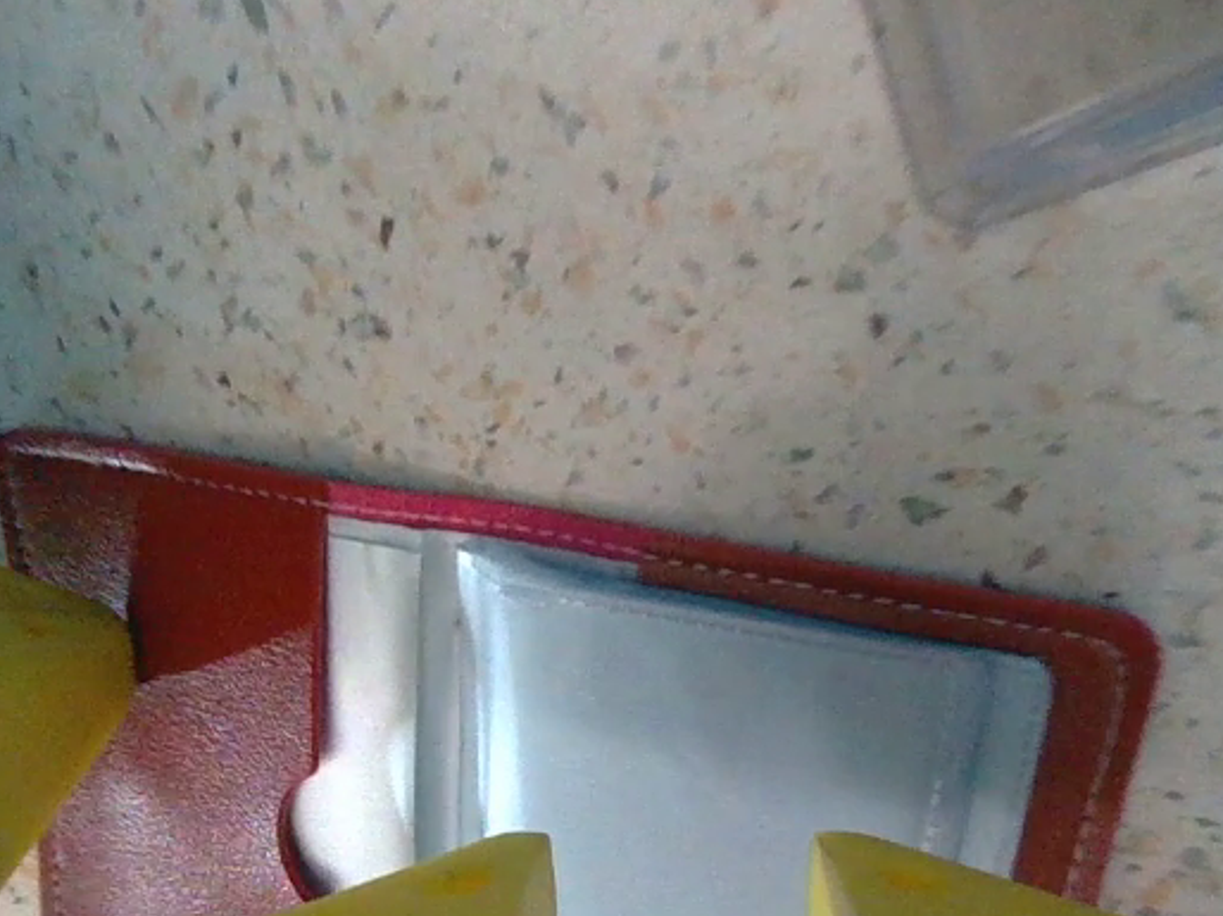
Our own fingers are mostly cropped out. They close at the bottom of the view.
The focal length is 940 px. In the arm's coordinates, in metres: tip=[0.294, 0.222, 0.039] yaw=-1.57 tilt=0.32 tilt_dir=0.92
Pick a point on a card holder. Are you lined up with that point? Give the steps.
Card holder: pixel (781, 695)
Spot straight below the gripper: (725, 765)
Gap right in the image ≈ 0.006 m
Gap up in the image ≈ 0.009 m
Image right, in the arm's axes = (cos(yaw), sin(yaw)) = (cos(-1.57), sin(-1.57)) = (0.001, -1.000)
Image up, in the arm's axes = (-sin(yaw), cos(yaw)) = (1.000, 0.001)
Move = gap right × image right + gap up × image up = 0.006 × (0.001, -1.000) + 0.009 × (1.000, 0.001) = (0.009, -0.006) m
New position = tip + move = (0.294, 0.222) + (0.009, -0.006) = (0.303, 0.216) m
Distance to move = √(0.009² + (-0.006)²) = 0.011 m
Lined up (within 0.02 m)? 0.011 < 0.02, so yes
